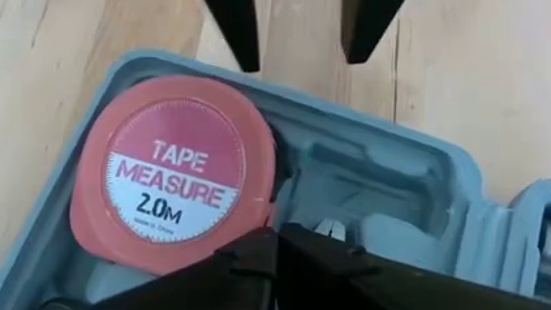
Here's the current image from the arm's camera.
camera proximity the tape measure @ <171, 179> vs the spot at <67, 107>: tape measure @ <171, 179>
depth to the spot at <472, 22> (centimeters): 17.8
distant one of the spot at <271, 4>, the spot at <183, 172>: spot at <271, 4>
the spot at <154, 35> z-depth (centimeters): 17.2
the spot at <77, 31> depth (from camera) (centimeters): 17.2
the spot at <242, 147> distance from lens (centimeters): 10.3
